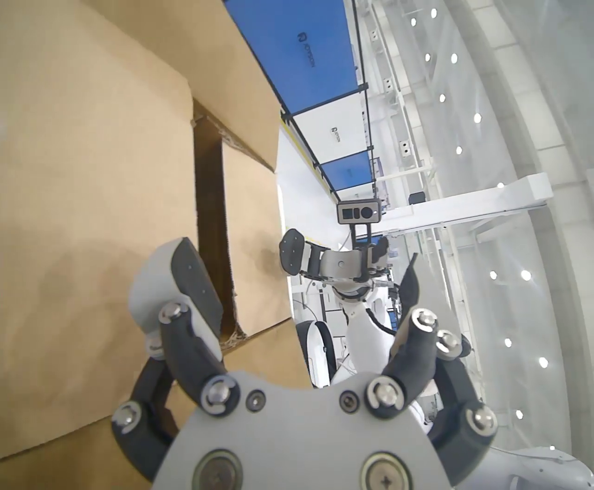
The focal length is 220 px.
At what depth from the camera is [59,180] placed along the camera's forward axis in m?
0.097

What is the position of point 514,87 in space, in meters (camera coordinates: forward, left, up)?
(3.723, -3.996, 2.976)

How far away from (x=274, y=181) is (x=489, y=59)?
20.988 feet

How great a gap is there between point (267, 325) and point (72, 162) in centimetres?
21.9

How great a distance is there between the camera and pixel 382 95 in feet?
17.519

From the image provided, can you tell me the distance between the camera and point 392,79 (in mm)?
5273

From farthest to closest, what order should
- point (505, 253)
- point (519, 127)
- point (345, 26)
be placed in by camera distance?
point (505, 253)
point (519, 127)
point (345, 26)

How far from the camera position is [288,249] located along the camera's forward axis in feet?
0.916

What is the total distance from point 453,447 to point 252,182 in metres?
0.289

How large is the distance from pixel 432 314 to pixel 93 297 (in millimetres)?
154

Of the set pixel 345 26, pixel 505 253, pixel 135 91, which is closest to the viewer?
pixel 135 91

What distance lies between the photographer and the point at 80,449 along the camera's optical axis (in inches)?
3.41

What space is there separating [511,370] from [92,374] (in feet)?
24.276

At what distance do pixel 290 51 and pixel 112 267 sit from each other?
9.527ft

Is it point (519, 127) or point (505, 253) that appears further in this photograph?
point (505, 253)

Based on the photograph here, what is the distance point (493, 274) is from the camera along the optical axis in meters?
5.223

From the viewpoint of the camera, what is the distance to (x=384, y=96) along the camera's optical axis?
5.340 meters

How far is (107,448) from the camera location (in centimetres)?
9.6

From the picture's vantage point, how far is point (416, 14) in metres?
5.021

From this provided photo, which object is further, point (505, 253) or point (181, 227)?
point (505, 253)

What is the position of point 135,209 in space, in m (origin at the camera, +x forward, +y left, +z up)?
(0.132, 0.102, 0.022)

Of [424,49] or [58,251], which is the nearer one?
[58,251]

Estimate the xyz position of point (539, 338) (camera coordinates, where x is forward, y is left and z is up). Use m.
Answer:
(4.160, -4.909, -1.928)
